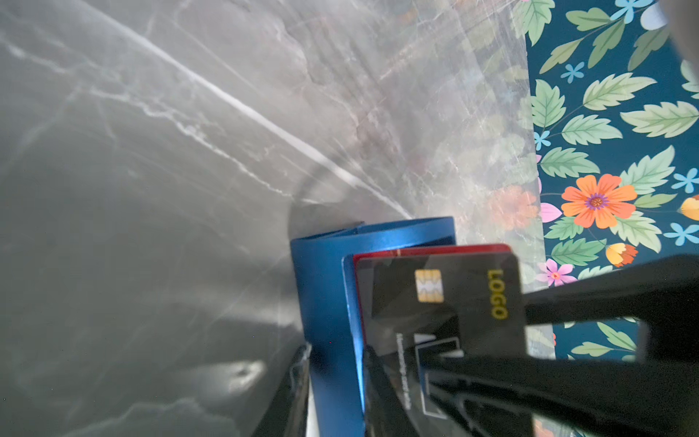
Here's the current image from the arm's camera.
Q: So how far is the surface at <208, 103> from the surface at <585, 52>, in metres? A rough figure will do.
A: 0.56 metres.
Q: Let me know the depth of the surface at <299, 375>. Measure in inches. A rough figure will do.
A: 3 inches.
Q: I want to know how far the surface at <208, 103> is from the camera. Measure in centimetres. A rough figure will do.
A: 7 centimetres.
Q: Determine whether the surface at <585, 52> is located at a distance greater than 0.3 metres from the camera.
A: Yes.
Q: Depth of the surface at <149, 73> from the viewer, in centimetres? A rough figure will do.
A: 7 centimetres.
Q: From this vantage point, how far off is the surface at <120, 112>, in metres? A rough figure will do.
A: 0.06 metres.
